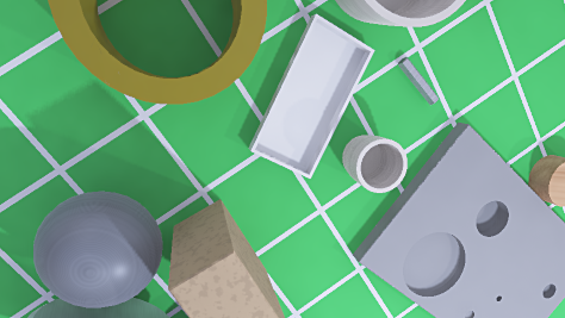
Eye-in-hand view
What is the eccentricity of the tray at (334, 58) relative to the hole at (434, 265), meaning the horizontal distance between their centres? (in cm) 16.1
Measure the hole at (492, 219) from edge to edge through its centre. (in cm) 3.0
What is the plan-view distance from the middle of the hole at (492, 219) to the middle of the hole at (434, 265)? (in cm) 5.9
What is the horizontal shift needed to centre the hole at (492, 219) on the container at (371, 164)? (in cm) 11.8
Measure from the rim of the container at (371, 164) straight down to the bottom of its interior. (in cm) 3.3
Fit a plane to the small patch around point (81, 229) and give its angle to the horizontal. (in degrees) 39
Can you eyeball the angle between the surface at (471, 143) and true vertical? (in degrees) 90
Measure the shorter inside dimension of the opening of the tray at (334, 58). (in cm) 4.1
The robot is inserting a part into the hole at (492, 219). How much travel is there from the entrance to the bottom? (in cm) 1.3
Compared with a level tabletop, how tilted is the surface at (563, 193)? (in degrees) 0
